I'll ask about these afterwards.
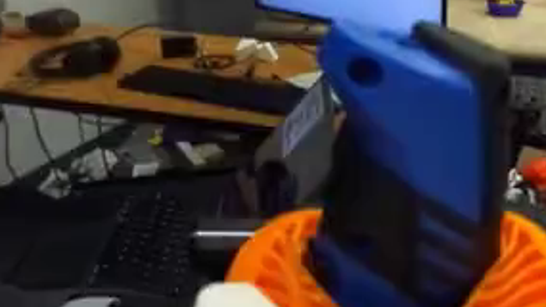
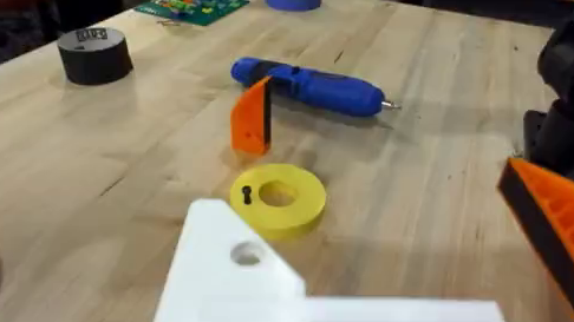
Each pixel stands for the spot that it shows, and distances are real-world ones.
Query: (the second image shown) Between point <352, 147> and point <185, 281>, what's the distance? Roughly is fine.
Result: Measured point to point, point <352, 147> and point <185, 281> are 0.4 m apart.
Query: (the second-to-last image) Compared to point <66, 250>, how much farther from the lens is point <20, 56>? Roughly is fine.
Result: From the viewpoint, point <20, 56> is farther than point <66, 250> by approximately 1.0 m.
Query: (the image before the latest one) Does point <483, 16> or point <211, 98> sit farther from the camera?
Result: Between point <483, 16> and point <211, 98>, the greater distance from the camera belongs to point <483, 16>.
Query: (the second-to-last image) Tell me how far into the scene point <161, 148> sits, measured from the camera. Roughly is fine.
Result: The camera sees point <161, 148> at a depth of 3.1 m.
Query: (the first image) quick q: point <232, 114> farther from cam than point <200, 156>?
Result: No.
